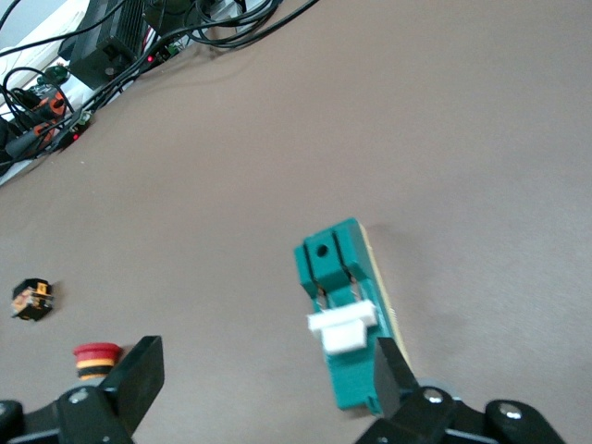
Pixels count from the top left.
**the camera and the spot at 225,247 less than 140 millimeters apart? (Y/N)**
N.

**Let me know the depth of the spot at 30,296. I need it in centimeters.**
42.1 centimeters.

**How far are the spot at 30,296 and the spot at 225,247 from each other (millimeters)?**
271 millimeters.

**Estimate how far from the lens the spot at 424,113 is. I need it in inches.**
11.3 inches.

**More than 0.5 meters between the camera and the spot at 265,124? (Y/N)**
N.

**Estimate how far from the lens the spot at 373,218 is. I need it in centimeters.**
27.1 centimeters.

